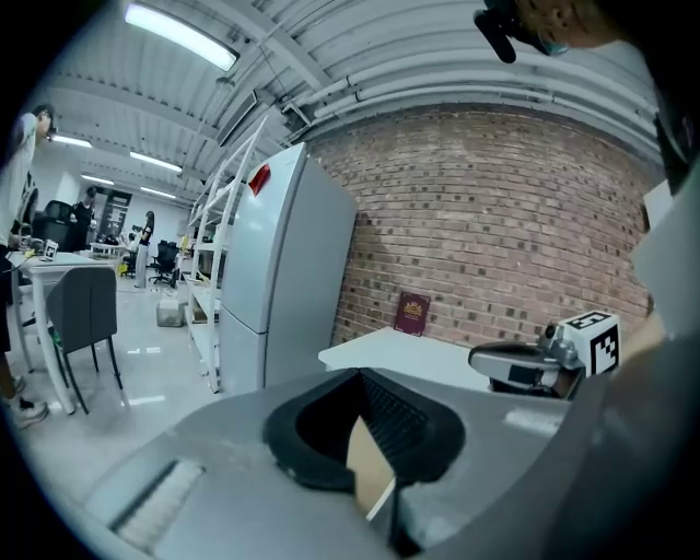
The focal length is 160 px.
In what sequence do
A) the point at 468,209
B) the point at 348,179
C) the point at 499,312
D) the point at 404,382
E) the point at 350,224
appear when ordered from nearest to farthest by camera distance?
the point at 404,382
the point at 499,312
the point at 468,209
the point at 350,224
the point at 348,179

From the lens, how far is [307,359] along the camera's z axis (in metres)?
0.879

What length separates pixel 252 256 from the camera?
64.6 centimetres

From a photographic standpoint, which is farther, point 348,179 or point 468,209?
point 348,179

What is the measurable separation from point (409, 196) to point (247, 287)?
1.014m

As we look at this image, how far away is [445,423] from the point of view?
0.045 m

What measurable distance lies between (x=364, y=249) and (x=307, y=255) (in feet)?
1.375

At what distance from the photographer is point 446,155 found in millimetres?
802

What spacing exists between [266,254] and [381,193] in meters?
0.834

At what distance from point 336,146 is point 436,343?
177.4 centimetres

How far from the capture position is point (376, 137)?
106.8 cm

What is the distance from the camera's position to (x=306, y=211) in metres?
0.688

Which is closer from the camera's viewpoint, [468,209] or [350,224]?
[468,209]

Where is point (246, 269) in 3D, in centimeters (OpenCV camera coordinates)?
(-48.4, -6.3, 66.3)

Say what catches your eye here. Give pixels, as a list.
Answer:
- tan drawer (366, 467)

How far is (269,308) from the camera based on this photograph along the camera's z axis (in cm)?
62.6

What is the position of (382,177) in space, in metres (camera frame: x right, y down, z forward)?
(0.193, -0.734, 1.020)

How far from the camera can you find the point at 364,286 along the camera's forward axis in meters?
1.028
